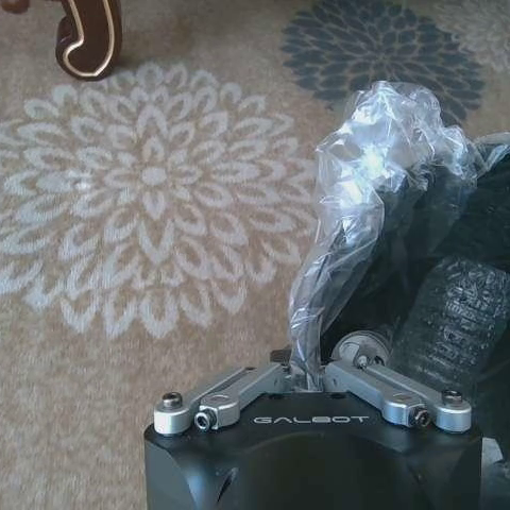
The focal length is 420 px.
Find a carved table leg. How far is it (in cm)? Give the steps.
Pixel: (88, 34)
Edges: (57, 39), (120, 39)
Size in the image = 120 - 57 = 63 px
Actual size ≈ 8.6 cm
Depth = focal length × actual size / size in the image = 420 × 8.6 / 63 = 57.3 cm
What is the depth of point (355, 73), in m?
0.72
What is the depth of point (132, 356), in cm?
44.1
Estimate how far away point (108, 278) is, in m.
0.48
